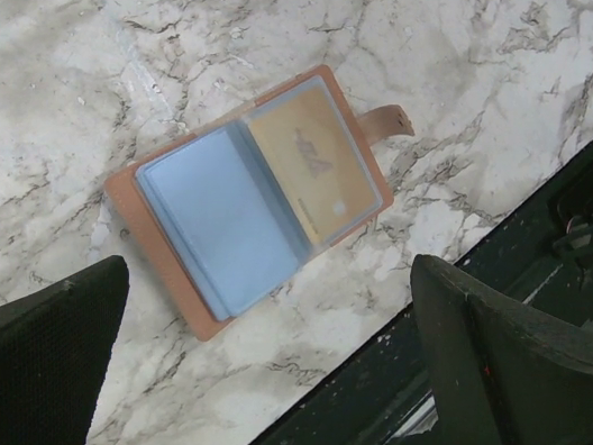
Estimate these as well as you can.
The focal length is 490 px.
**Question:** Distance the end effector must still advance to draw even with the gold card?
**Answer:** approximately 5.7 in

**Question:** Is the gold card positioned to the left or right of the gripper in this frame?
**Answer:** right

